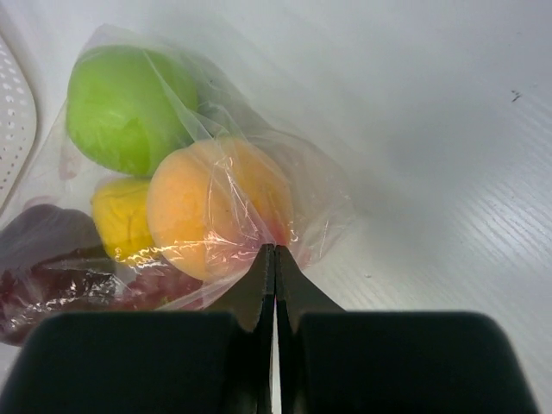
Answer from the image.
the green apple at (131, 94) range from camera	18.9 centimetres
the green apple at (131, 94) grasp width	7.5 centimetres
